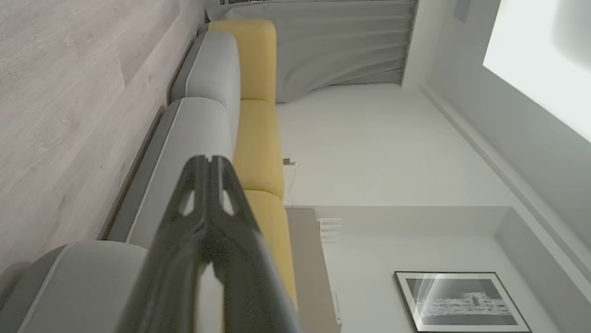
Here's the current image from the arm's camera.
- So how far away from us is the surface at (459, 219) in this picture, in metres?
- 2.91 metres
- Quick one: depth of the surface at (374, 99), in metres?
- 4.11 metres
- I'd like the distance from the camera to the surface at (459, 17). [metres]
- 3.94 metres
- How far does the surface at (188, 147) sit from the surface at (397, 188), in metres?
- 1.87 metres
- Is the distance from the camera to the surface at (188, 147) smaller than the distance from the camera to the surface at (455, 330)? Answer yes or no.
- Yes
